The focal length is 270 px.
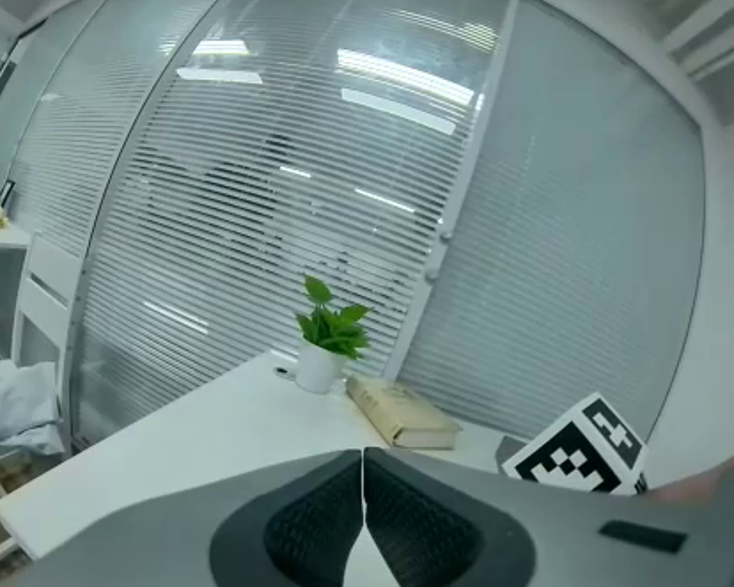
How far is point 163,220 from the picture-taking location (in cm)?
65.6

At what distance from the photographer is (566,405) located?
0.66 metres

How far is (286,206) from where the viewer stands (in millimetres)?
659

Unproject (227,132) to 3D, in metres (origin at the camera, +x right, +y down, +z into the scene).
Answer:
(-0.387, -0.467, 0.662)

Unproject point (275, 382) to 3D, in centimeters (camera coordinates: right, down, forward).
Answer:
(-17.8, 17.0, 48.2)

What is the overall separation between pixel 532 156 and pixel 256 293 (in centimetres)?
85.4

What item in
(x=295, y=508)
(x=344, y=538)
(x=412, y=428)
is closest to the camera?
(x=295, y=508)

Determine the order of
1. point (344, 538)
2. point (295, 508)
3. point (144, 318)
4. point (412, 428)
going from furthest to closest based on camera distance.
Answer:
point (144, 318) > point (412, 428) > point (344, 538) > point (295, 508)

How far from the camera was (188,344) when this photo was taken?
648 millimetres

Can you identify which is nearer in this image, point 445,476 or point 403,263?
point 445,476

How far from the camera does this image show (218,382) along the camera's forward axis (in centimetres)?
39.2

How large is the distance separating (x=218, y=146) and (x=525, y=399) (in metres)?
1.12

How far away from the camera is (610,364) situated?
0.66 meters

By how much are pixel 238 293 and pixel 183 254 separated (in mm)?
204

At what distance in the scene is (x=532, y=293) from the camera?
2.176ft

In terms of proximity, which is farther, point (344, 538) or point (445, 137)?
point (445, 137)

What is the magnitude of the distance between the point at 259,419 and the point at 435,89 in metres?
0.89

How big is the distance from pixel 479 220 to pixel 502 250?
100 millimetres

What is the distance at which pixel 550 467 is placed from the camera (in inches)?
5.07

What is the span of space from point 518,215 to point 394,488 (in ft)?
2.52

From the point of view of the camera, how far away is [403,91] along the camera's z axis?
2.185ft

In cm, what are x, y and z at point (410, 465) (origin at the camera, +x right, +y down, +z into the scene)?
(1.6, 6.1, 8.3)

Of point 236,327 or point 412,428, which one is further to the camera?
point 236,327
